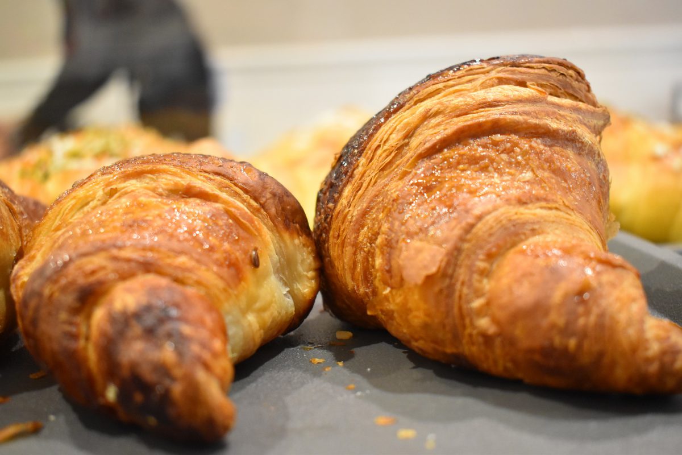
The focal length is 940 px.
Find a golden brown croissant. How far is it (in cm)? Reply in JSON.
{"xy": [164, 285], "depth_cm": 20.5}
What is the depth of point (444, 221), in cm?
22.2
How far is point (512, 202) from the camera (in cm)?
22.2
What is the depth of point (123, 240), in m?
0.213
